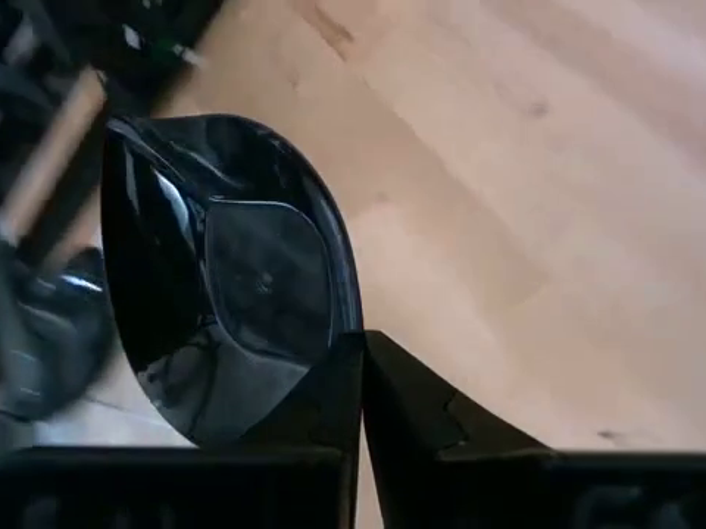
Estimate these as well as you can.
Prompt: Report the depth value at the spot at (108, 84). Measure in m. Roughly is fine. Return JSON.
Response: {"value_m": 0.54}

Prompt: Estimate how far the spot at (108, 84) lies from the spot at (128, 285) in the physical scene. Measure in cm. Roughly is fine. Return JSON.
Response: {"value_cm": 51}

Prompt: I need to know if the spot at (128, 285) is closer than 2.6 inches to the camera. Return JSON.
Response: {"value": false}

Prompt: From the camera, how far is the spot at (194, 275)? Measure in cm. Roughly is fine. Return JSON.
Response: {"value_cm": 14}

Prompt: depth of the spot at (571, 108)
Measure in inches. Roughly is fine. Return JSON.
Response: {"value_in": 12}

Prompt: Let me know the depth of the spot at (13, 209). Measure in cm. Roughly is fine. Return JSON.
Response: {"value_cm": 68}

